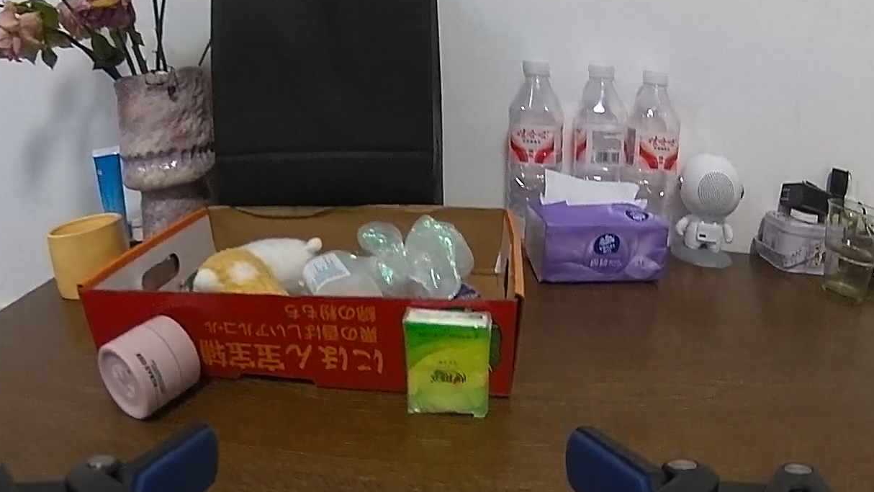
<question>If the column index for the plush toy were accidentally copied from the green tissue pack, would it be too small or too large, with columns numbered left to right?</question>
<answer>too large</answer>
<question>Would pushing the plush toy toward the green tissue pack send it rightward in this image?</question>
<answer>yes</answer>
